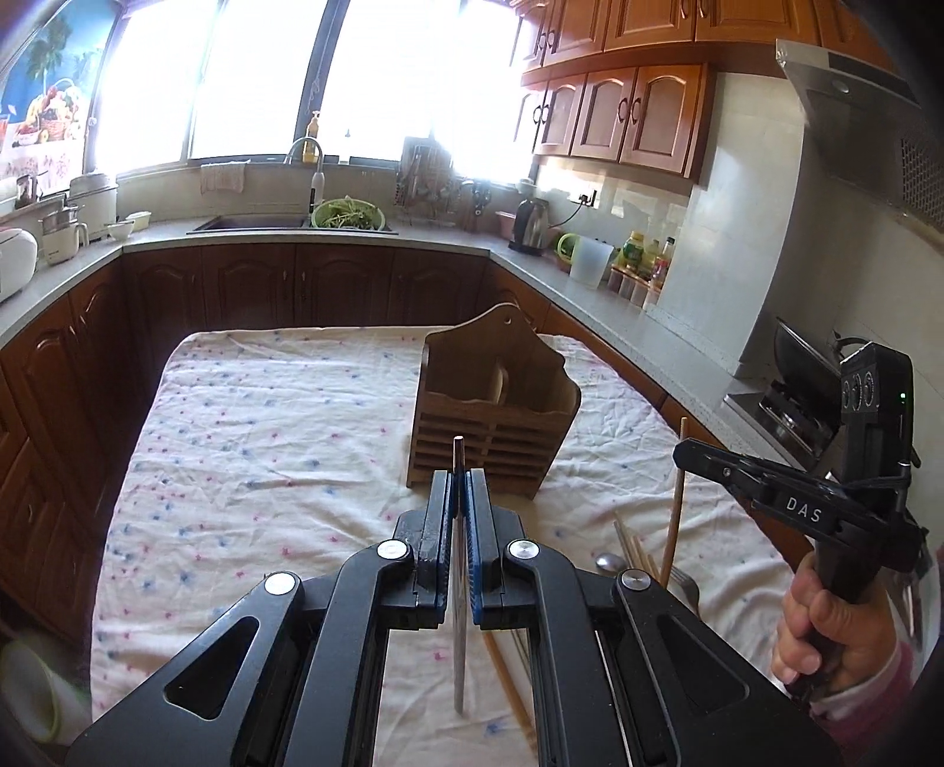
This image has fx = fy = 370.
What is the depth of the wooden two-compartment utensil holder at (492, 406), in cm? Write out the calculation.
Real size ≈ 14.5 cm
Edge pixels: (417, 390), (577, 410)
Size in pixels = sqrt((577 - 417)^2 + (410 - 390)^2) = 161 px
Depth = focal length * real size / size in pixels = 370 * 14.5 / 161 = 33.3 cm
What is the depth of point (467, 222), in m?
1.603
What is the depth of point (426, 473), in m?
0.354
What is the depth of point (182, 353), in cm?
45.3
